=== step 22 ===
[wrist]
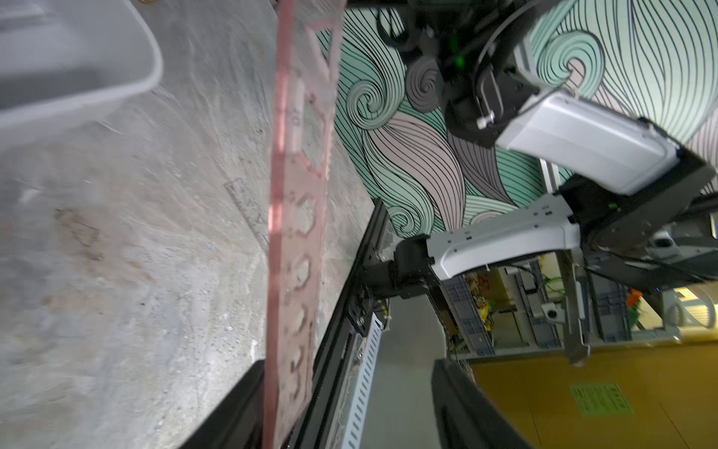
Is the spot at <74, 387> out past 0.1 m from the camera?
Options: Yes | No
Yes
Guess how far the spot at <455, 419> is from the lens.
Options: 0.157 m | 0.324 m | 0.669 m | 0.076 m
0.076 m
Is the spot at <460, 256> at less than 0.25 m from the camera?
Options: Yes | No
No
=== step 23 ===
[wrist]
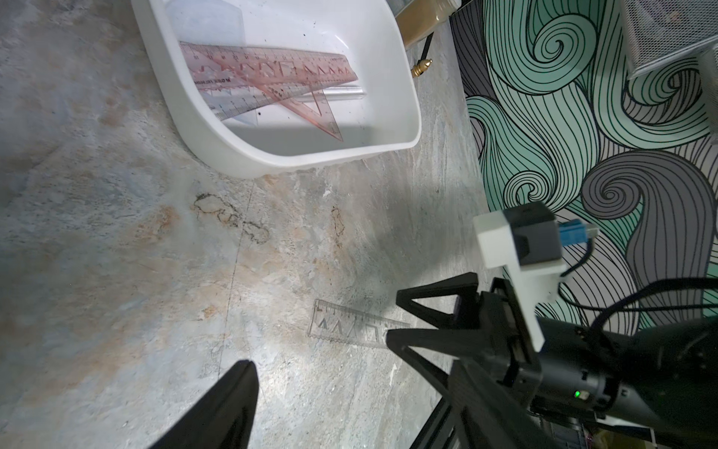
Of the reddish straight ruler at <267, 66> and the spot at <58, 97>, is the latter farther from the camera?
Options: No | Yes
No
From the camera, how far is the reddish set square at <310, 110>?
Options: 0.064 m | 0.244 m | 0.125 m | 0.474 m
0.244 m
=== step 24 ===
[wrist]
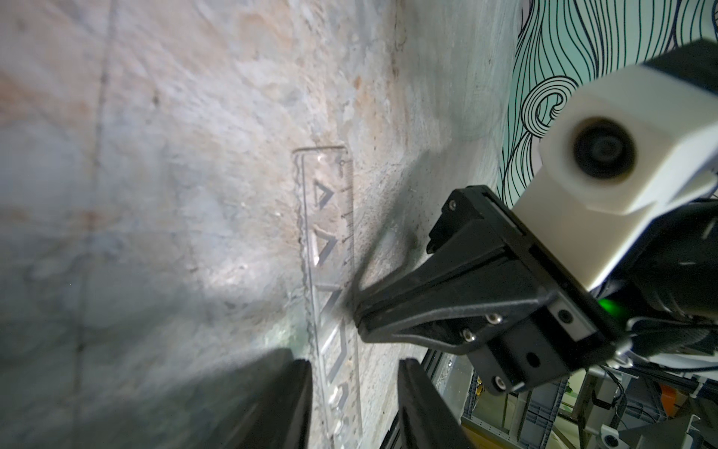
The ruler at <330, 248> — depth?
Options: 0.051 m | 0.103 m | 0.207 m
0.103 m
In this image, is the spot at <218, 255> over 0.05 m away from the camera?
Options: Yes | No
Yes
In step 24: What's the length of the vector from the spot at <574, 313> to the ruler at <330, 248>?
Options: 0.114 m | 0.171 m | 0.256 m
0.114 m
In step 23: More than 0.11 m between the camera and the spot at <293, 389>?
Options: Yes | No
Yes
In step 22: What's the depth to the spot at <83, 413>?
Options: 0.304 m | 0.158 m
0.158 m
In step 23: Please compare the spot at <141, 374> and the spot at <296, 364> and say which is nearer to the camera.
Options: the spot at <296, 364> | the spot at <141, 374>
the spot at <141, 374>
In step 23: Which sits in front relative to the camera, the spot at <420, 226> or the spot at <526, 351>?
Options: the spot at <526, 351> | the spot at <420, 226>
the spot at <526, 351>
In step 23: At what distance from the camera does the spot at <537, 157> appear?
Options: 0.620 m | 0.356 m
0.620 m
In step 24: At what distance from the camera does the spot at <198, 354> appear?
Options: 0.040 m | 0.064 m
0.064 m
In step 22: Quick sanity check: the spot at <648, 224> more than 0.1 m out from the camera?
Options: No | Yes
Yes
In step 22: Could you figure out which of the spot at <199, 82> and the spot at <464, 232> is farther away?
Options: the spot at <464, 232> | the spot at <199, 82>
the spot at <464, 232>
